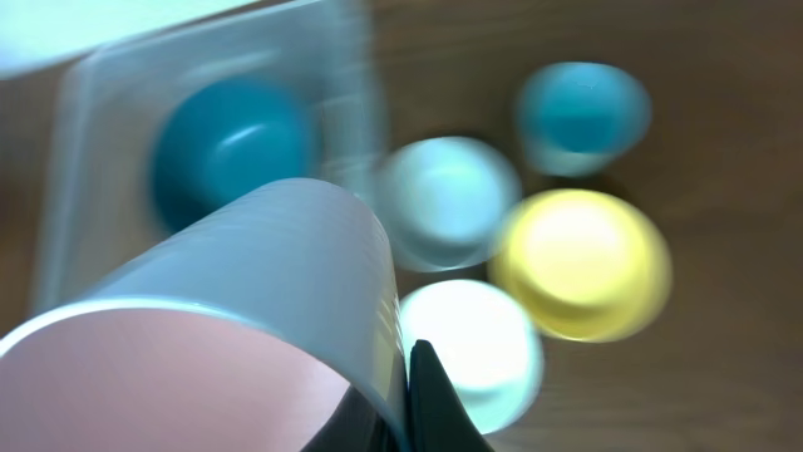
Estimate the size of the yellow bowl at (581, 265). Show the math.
Actual span: about 14.5 cm
Opposite edges: (522, 202), (645, 324)
Span in the image = sqrt((645 - 522)^2 + (324 - 202)^2) = 173 px
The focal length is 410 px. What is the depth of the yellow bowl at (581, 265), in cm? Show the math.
Depth = focal length * actual span / span in the image = 410 * 14.5 / 173 = 34.4 cm
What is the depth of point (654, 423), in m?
0.321
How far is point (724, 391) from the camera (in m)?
0.314
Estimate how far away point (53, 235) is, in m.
0.536
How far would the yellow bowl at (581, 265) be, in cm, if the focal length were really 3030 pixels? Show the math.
Depth = focal length * actual span / span in the image = 3030 * 14.5 / 173 = 254.0 cm
